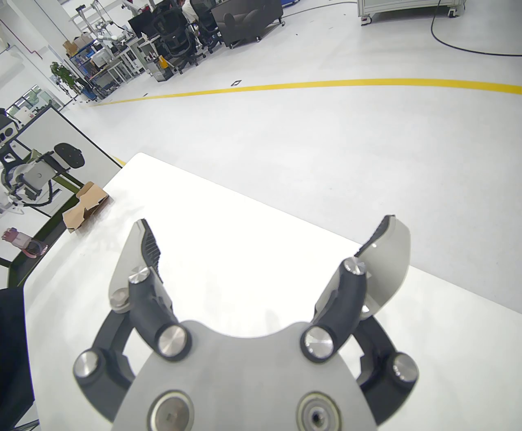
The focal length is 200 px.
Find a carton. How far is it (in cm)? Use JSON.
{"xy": [83, 205], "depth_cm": 57.1}
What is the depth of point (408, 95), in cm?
121.5
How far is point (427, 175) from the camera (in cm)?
88.3
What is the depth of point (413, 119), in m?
1.09
